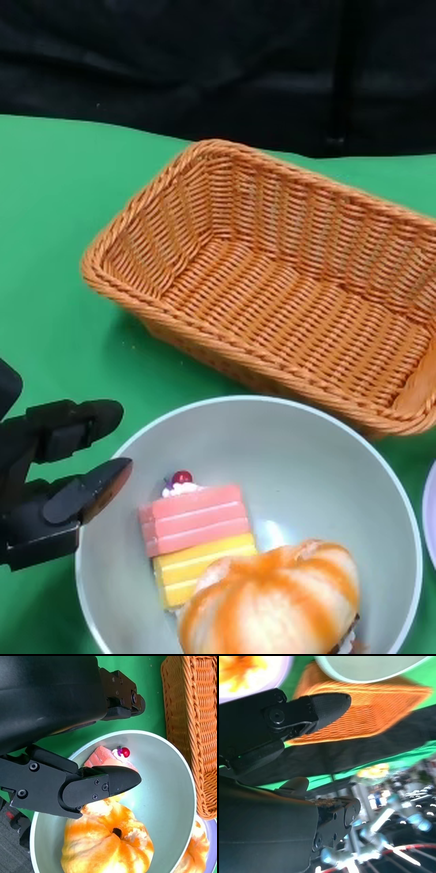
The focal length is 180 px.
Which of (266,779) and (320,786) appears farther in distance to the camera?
(320,786)

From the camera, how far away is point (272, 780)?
33.97 inches

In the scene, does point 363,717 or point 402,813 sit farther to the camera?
point 402,813

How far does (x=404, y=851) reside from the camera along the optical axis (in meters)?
5.18

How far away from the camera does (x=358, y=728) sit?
484mm

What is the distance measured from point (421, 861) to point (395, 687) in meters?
5.41

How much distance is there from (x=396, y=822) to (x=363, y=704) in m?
6.02

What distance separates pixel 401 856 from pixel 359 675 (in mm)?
5832

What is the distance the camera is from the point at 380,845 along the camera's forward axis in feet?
5.04

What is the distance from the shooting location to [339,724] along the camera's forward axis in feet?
1.50

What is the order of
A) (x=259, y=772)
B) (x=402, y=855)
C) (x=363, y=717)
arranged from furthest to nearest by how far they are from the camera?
(x=402, y=855) > (x=259, y=772) > (x=363, y=717)

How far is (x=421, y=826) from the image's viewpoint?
1.11m

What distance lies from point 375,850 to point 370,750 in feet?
3.36

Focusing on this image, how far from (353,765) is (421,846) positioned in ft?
17.79

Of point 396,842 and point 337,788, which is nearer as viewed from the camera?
point 337,788

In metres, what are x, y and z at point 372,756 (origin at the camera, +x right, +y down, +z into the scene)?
(0.240, -0.042, 0.947)

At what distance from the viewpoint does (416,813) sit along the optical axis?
1079mm

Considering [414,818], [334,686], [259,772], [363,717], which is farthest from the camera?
[414,818]

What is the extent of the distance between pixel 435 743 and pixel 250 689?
37.98 inches

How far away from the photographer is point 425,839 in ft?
17.58

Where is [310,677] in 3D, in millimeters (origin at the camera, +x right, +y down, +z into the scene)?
(-27, -138, 276)

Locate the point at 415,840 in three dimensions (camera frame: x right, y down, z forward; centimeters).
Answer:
(266.5, 231.5, 544.7)

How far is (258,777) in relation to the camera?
847 millimetres
